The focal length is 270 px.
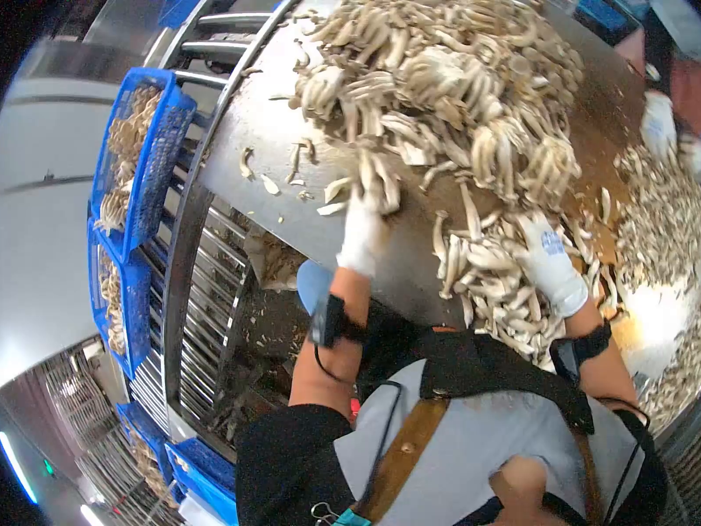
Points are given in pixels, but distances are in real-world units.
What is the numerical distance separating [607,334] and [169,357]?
1.337 m

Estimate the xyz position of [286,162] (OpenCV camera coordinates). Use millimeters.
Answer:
(-143, -219, 551)

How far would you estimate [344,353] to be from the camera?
35.8 centimetres

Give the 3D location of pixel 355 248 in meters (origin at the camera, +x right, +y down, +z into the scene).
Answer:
(0.007, -0.021, 0.391)

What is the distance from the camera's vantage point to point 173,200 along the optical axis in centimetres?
69.1

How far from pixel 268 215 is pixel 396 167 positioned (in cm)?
30.6

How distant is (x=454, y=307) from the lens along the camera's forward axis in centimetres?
49.9

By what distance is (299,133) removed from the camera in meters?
0.529

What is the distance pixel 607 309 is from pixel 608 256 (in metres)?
0.117

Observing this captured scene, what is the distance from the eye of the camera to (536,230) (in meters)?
0.294

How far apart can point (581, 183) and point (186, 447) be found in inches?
63.46

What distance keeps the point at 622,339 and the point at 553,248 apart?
1.431 ft

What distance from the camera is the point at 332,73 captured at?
40.1 cm

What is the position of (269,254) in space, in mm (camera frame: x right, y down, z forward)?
(-329, -35, 1066)

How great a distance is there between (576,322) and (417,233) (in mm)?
327

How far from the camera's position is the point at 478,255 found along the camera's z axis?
0.443m

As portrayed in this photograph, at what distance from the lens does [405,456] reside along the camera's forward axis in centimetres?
17.0

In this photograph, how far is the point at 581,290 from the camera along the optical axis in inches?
9.88
